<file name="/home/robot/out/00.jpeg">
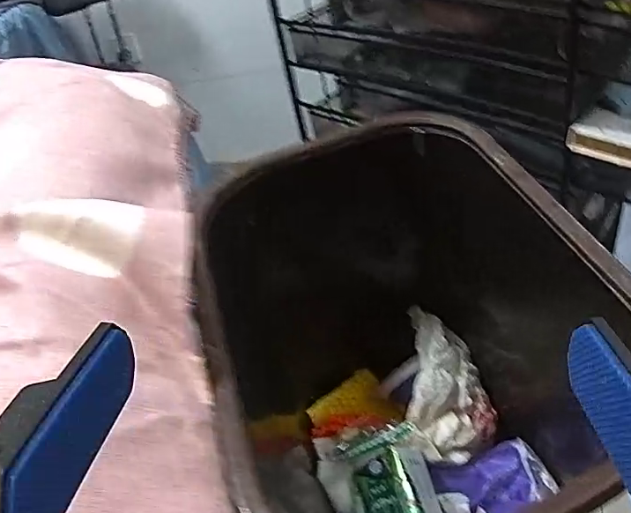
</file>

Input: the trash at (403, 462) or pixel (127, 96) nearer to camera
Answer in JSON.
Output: {"answer": "trash at (403, 462)"}
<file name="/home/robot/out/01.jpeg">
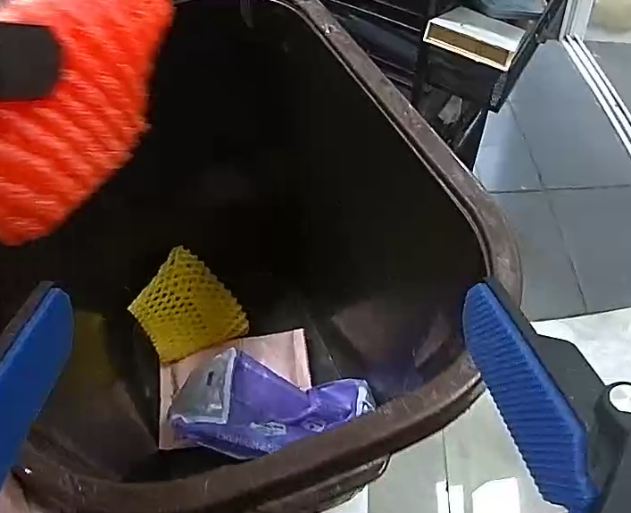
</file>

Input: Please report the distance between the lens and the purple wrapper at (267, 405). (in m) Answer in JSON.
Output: {"answer_m": 0.408}
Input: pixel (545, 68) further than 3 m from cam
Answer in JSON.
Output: {"answer": false}
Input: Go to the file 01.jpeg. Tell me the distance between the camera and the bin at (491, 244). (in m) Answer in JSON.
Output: {"answer_m": 0.204}
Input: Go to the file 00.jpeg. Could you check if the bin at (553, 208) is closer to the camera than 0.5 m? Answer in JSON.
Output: {"answer": true}
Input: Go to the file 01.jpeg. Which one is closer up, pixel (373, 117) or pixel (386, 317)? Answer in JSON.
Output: {"answer": "pixel (373, 117)"}
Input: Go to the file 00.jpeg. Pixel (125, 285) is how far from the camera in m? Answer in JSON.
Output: {"answer_m": 0.253}
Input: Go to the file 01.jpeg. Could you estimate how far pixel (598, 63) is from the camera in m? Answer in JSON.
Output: {"answer_m": 1.339}
